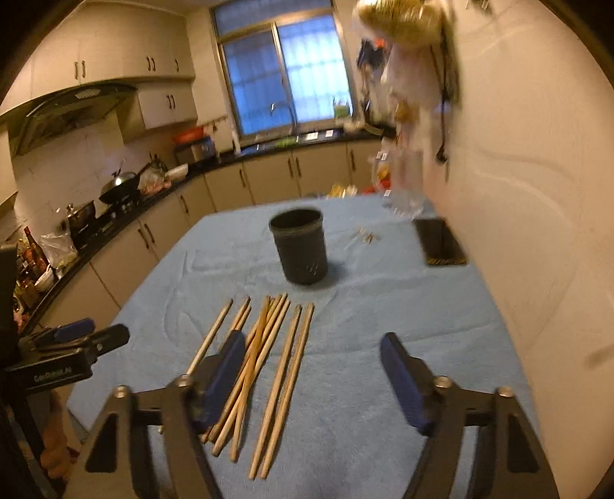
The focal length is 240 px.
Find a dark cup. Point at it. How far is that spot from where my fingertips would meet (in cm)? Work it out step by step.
Where the fingertips would meet: pixel (313, 336), depth ≈ 12.9 cm
Dark cup: pixel (303, 247), depth ≈ 32.8 cm
Forward = object depth - fingertip depth = 32.8 - 12.9 = 19.9 cm
Right of the fingertips ≈ -1.2 cm
Down from the fingertips ≈ -7.0 cm
Distance = √(forward² + right² + down²) = √(19.9² + (-1.2)² + (-7.0)²) = 21.1 cm
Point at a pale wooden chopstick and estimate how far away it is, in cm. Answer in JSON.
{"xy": [282, 413], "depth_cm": 20.6}
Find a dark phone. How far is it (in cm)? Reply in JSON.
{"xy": [440, 245], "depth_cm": 38.0}
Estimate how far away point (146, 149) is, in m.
1.453
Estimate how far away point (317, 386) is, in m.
0.231
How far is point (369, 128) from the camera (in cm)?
131.7
